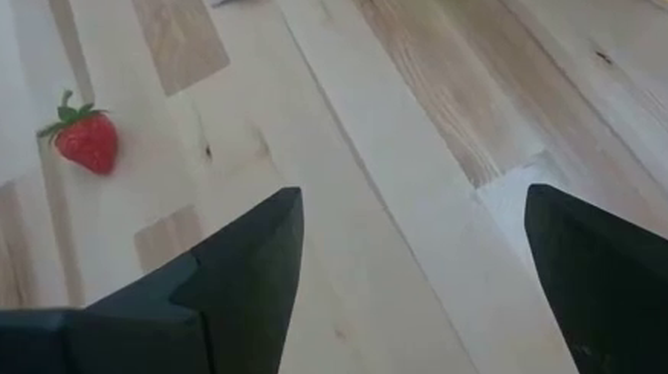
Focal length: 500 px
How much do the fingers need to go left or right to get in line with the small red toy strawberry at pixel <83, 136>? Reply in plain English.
Measured left/right from the fingertips, the small red toy strawberry at pixel <83, 136> sits 17.4 cm to the left.
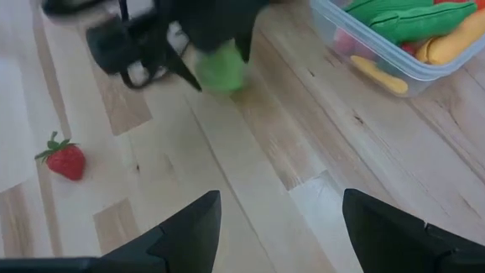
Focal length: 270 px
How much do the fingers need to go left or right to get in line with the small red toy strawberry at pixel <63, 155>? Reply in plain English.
Measured left/right from the fingertips, the small red toy strawberry at pixel <63, 155> sits 20.2 cm to the left.
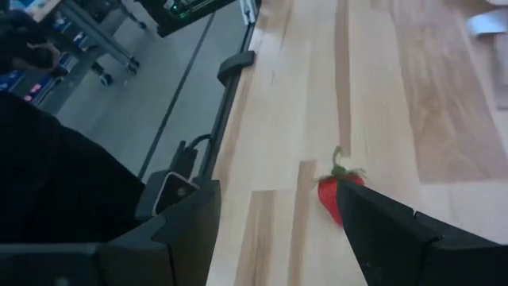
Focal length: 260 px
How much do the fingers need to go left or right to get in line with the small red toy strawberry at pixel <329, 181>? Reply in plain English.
Measured left/right from the fingertips, the small red toy strawberry at pixel <329, 181> sits 3.9 cm to the right.
